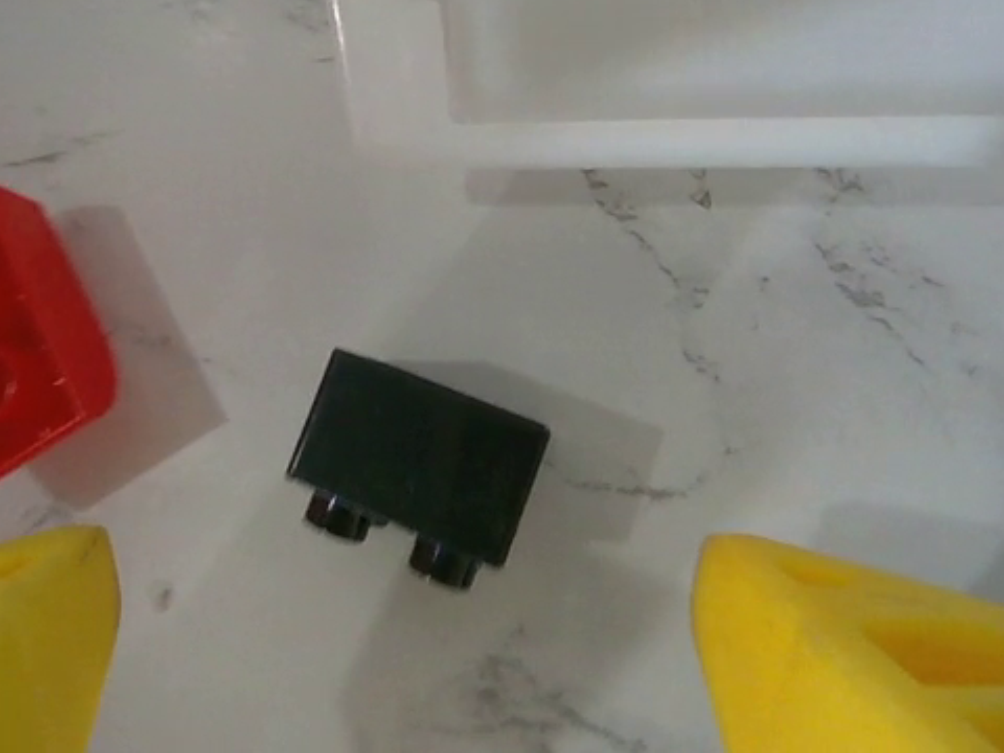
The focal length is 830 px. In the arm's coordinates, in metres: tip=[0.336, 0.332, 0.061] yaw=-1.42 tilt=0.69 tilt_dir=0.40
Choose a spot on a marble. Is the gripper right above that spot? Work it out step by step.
Marble: at (47, 1)
Going straight down, the gripper lands at: (428, 560)
Offset right in the picture ≈ -0.085 m
Offset up in the picture ≈ 0.105 m
Picture right, in the arm's axes = (cos(yaw), sin(yaw)) = (cos(-1.42), sin(-1.42)) = (0.150, -0.989)
Picture up, in the arm's axes = (-sin(yaw), cos(yaw)) = (0.989, 0.150)
Move = offset right × picture right + offset up × picture up = -0.085 × (0.150, -0.989) + 0.105 × (0.989, 0.150) = (0.091, 0.100) m
Goal = tip + move = (0.336, 0.332) + (0.091, 0.100) = (0.427, 0.432) m
Distance to move = √(0.091² + 0.100²) = 0.135 m
Lined up (within 0.02 m)? 0.135 ≥ 0.02, so no
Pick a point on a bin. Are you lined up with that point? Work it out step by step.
Bin: at (718, 32)
Going straight down, the gripper lands at: (428, 560)
Offset right in the picture ≈ 0.039 m
Offset up in the picture ≈ 0.064 m
Picture right, in the arm's axes = (cos(yaw), sin(yaw)) = (cos(-1.42), sin(-1.42)) = (0.150, -0.989)
Picture up, in the arm's axes = (-sin(yaw), cos(yaw)) = (0.989, 0.150)
Move = offset right × picture right + offset up × picture up = 0.039 × (0.150, -0.989) + 0.064 × (0.989, 0.150) = (0.069, -0.029) m
Goal = tip + move = (0.336, 0.332) + (0.069, -0.029) = (0.405, 0.303) m
Distance to move = √(0.069² + (-0.029)²) = 0.075 m
Lined up (within 0.02 m)? 0.075 ≥ 0.02, so no
